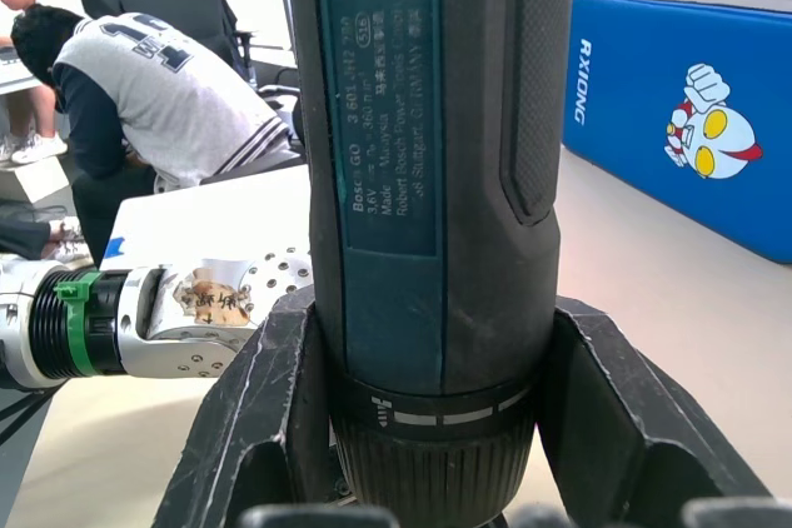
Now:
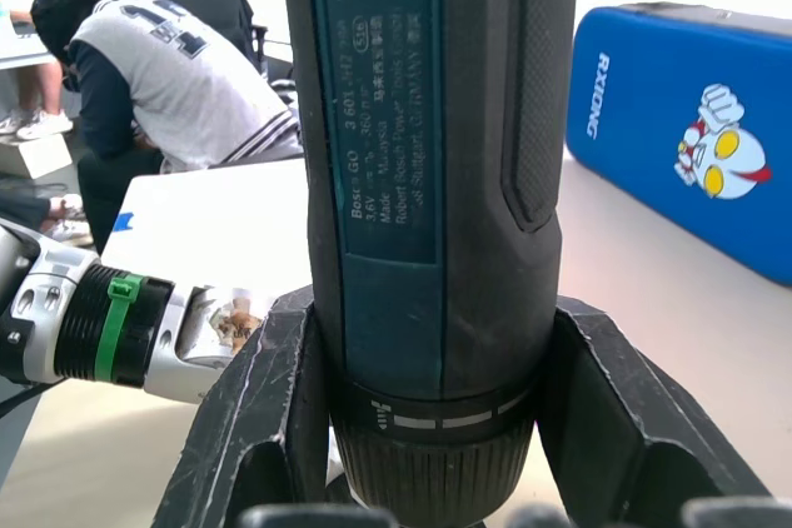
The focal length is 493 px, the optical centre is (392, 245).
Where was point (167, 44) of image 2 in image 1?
[150, 59]
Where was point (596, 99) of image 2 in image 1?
[581, 85]
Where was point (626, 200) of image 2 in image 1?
[618, 186]
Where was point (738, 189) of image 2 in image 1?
[730, 169]
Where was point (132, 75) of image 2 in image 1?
[117, 94]
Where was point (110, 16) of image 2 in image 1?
[91, 37]
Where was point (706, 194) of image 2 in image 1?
[698, 175]
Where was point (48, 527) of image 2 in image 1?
out of view
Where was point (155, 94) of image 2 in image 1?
[142, 111]
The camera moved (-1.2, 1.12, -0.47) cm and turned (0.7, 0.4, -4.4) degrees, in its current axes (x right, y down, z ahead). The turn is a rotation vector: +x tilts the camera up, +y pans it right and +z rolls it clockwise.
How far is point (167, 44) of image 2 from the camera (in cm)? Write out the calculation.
In image 1: (150, 59)
Lens distortion: small
Without the rotation = (150, 59) rotated by (-0.7, -0.4, 4.4) degrees = (162, 47)
Shift in x = 162 - 167 = -5 px, too small to triangulate
Estimated depth: about 125.7 cm
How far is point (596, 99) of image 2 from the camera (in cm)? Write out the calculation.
In image 1: (581, 85)
Lens distortion: small
Without the rotation = (581, 85) rotated by (-0.7, -0.4, 4.4) degrees = (588, 107)
Shift in x = 588 - 596 = -8 px, too small to triangulate
Estimated depth: about 60.2 cm
